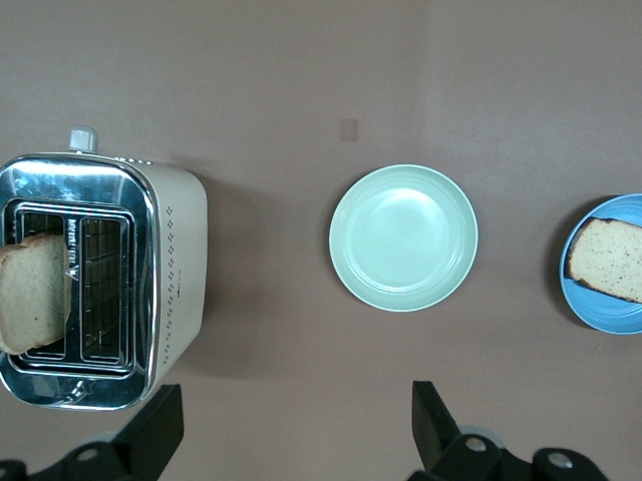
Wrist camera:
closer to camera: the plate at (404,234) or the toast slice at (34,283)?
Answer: Pretty sure it's the toast slice.
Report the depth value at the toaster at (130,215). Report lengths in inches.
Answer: It's 13.9 in away.
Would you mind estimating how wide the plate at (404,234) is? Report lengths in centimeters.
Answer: I'd estimate 20.0 cm.
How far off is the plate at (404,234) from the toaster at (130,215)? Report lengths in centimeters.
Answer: It comes to 34.0 cm.
